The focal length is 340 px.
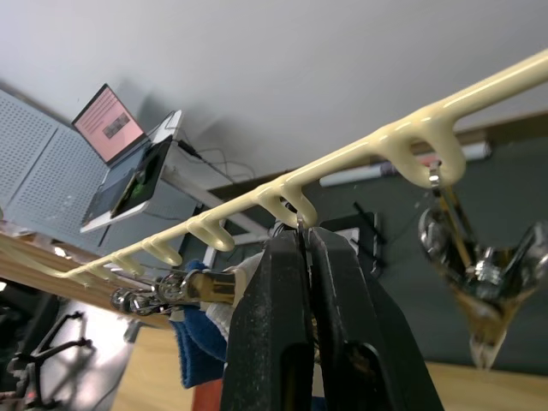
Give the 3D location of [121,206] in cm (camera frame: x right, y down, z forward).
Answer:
(-49.2, 1.2, 107.4)

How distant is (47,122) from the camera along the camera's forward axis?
4.660ft

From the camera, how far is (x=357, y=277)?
0.071 meters

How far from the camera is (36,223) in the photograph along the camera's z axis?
1.364 meters

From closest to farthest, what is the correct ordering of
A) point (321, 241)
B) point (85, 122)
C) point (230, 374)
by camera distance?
1. point (230, 374)
2. point (321, 241)
3. point (85, 122)

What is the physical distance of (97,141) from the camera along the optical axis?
131.1cm

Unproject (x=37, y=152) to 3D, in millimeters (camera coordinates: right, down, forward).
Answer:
(-991, -210, 1386)

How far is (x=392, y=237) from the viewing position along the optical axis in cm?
105.6

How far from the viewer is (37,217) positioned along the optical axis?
136.7cm

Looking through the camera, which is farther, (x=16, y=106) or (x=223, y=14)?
(x=16, y=106)

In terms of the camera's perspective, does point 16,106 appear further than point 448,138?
Yes

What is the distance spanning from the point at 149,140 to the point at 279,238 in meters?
1.191

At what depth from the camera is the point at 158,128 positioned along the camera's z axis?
1.187 meters

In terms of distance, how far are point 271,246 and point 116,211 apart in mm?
1111

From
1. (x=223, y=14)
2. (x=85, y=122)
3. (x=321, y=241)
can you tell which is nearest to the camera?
(x=321, y=241)

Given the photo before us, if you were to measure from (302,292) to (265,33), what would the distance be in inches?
37.19

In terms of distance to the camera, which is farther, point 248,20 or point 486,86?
point 248,20

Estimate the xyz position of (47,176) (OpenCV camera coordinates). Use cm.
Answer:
(-95.9, -11.1, 140.3)

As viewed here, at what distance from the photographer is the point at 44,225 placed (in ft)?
4.543

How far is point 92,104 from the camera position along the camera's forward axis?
1.198 metres

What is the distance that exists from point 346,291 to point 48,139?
66.59 inches

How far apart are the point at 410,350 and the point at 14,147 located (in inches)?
66.45

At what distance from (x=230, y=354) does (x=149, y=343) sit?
0.572 meters
